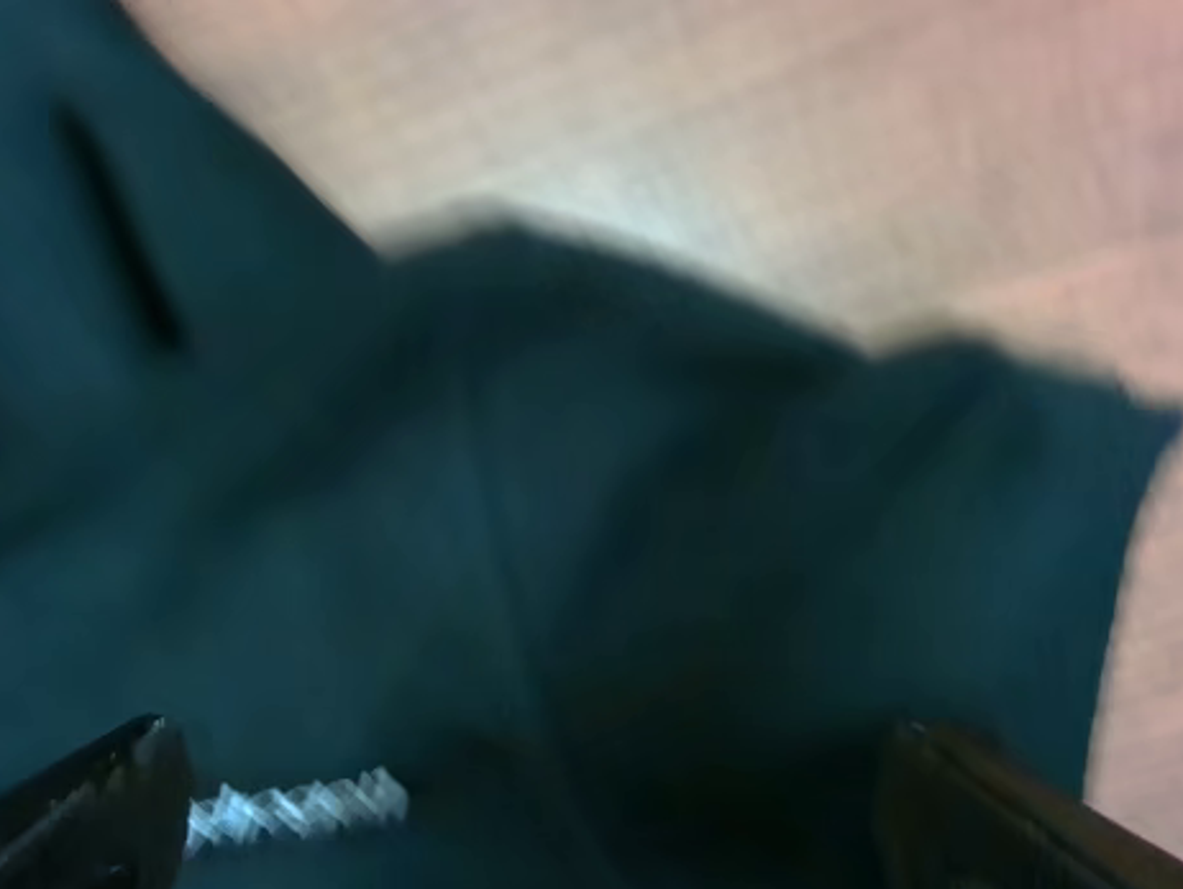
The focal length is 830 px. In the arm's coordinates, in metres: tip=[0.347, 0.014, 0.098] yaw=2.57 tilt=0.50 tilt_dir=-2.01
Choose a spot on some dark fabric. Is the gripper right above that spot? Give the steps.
Dark fabric: pixel (457, 513)
Going straight down, the gripper lands at: (567, 632)
Gap right in the image ≈ -0.028 m
Gap up in the image ≈ 0.028 m
Image right, in the arm's axes = (cos(yaw), sin(yaw)) = (cos(2.57), sin(2.57)) = (-0.841, 0.541)
Image up, in the arm's axes = (-sin(yaw), cos(yaw)) = (-0.541, -0.841)
Move = gap right · image right + gap up · image up = -0.028 · (-0.841, 0.541) + 0.028 · (-0.541, -0.841) = (0.008, -0.039) m
Target = tip + move = (0.347, 0.014) + (0.008, -0.039) = (0.355, -0.025) m
Length of the move = √(0.008² + (-0.039)²) = 0.040 m
Lined up (within 0.02 m)? 0.040 ≥ 0.02, so no
